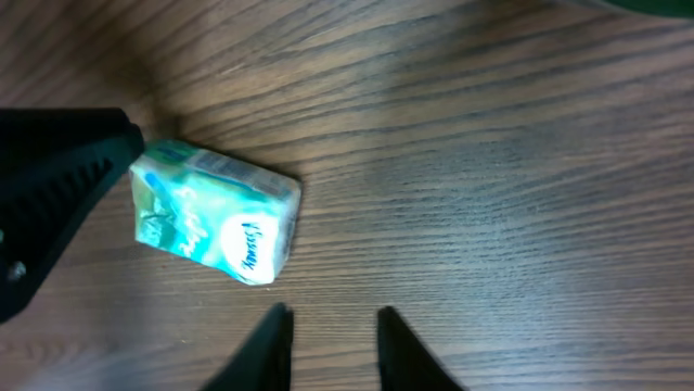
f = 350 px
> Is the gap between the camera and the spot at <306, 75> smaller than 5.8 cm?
nope
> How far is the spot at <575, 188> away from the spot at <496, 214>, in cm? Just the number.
3.0
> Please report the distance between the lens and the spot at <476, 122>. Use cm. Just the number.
13.0
